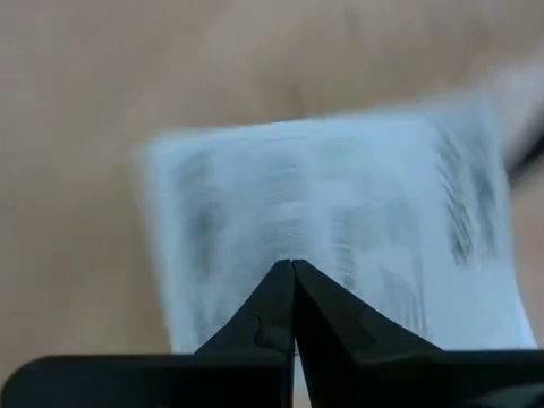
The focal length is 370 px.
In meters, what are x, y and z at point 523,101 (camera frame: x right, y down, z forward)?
(0.157, -0.064, 0.236)

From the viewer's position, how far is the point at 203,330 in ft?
0.333

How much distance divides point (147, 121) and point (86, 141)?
2.0 centimetres

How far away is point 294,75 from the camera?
0.146 meters

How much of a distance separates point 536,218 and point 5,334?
283 millimetres

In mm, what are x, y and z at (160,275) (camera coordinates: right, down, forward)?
(-36, 23, 116)

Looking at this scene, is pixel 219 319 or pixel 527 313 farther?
pixel 527 313

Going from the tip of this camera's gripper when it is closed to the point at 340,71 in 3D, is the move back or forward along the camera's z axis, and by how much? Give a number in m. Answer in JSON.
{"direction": "forward", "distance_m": 0.049}

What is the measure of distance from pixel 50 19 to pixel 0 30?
1.3 cm

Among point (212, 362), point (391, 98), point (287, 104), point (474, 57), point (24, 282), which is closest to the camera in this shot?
point (212, 362)

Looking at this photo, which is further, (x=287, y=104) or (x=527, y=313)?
(x=527, y=313)

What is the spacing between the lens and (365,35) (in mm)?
167

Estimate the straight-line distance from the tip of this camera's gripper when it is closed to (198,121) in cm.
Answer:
5.9

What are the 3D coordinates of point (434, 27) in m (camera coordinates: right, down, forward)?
(0.084, -0.091, 0.193)

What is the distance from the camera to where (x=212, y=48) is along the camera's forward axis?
128 mm

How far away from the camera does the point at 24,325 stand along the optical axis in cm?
9.6

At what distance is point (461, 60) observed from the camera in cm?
20.3

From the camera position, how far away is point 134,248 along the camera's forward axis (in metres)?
0.112

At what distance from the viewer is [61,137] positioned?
0.103m

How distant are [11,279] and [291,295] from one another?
76mm

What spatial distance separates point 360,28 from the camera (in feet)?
0.543

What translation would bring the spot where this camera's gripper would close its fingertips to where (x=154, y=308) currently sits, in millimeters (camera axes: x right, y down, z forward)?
(-43, 13, 5)

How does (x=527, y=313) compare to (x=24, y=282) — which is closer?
(x=24, y=282)

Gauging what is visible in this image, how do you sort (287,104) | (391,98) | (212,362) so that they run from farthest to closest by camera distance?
(391,98)
(287,104)
(212,362)

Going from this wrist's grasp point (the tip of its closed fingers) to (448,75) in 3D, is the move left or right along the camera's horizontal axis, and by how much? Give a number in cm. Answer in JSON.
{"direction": "right", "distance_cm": 8.8}

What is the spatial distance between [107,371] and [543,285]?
0.285 metres

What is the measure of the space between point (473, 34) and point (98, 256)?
22.3 cm
